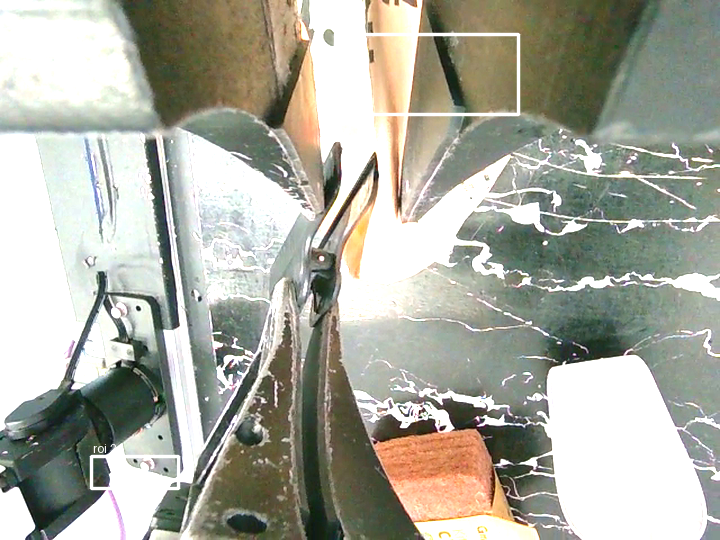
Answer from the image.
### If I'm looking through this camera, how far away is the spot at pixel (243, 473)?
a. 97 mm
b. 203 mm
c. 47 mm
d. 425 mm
a. 97 mm

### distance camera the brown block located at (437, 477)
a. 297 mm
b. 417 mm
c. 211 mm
a. 297 mm

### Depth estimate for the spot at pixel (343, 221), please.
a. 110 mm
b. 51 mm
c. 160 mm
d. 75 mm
c. 160 mm

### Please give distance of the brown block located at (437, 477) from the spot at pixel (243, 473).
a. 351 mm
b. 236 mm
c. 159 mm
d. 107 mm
b. 236 mm

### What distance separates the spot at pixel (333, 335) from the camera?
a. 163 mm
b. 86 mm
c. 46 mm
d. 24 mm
a. 163 mm

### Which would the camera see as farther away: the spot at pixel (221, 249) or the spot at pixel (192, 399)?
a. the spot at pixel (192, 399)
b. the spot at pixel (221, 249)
a. the spot at pixel (192, 399)

